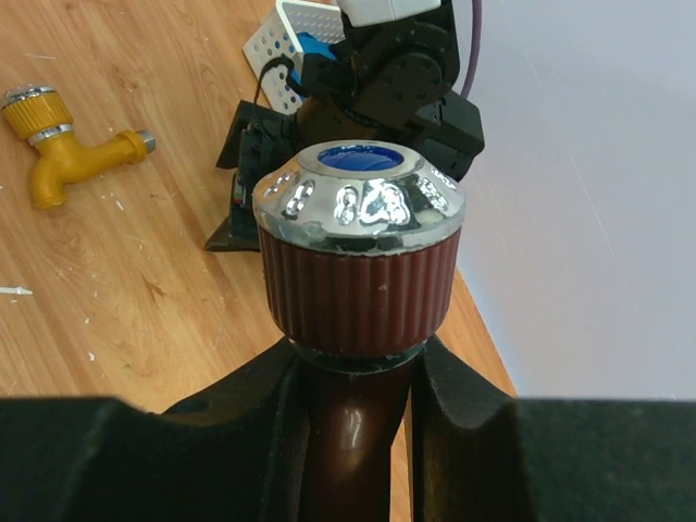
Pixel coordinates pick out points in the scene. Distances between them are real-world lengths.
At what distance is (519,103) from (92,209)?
0.574m

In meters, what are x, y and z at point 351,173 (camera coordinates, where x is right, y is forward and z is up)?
(0.001, 0.079, 0.015)

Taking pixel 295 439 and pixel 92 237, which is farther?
pixel 92 237

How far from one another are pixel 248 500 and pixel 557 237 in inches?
28.58

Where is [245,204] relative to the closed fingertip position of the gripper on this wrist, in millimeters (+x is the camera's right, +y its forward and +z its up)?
(-86, 227, 63)

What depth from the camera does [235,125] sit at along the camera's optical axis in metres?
0.427

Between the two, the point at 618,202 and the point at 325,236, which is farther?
the point at 618,202

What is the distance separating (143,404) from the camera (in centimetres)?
36.5

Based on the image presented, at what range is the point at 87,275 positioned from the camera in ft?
1.199

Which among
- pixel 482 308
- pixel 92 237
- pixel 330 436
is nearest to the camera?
pixel 330 436

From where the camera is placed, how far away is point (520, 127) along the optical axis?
68.4cm

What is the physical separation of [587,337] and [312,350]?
2.471 feet

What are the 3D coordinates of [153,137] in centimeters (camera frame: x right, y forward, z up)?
(-17.8, 44.5, 11.4)

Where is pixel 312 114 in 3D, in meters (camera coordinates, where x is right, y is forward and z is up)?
(-0.024, 0.326, 0.101)

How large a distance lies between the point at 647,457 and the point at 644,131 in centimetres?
70.5

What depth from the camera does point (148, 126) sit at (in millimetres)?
444

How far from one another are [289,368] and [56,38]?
0.440 meters

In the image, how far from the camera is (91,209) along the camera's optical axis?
384 millimetres

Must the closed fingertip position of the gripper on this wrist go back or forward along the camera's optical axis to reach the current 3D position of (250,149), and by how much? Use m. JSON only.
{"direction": "forward", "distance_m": 0.239}

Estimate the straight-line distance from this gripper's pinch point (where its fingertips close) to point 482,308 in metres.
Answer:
0.703

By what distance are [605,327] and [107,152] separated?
0.702 metres

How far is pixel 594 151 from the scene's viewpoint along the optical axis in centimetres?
63.8

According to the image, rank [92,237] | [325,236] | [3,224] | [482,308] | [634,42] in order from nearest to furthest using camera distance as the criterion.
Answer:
[325,236] < [3,224] < [92,237] < [634,42] < [482,308]

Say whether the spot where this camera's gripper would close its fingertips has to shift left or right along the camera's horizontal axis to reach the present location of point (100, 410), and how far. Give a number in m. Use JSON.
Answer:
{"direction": "left", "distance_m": 0.024}

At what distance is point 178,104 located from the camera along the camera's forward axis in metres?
0.478

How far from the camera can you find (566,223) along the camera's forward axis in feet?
2.261

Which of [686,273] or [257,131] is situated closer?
[257,131]
